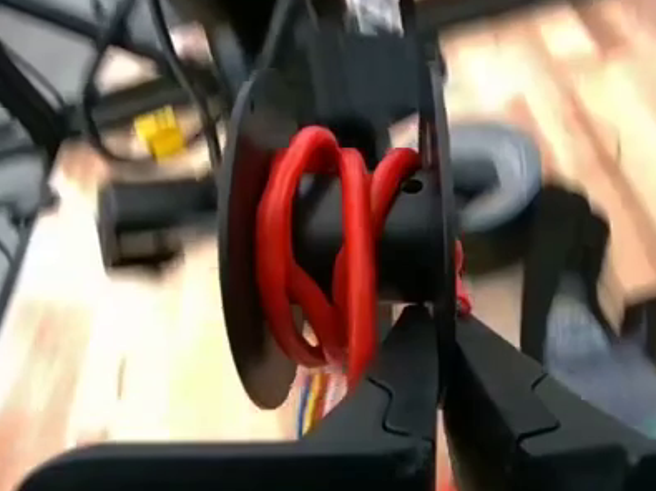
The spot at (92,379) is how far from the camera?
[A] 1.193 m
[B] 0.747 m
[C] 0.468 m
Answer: C
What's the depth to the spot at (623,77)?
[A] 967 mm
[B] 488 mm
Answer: B
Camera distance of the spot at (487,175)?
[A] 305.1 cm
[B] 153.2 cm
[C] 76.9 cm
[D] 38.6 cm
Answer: D
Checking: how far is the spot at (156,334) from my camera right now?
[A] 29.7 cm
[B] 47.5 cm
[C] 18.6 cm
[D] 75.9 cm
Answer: B
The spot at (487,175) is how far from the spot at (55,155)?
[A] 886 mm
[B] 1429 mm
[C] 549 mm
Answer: C
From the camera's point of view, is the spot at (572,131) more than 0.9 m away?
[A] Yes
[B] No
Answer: B
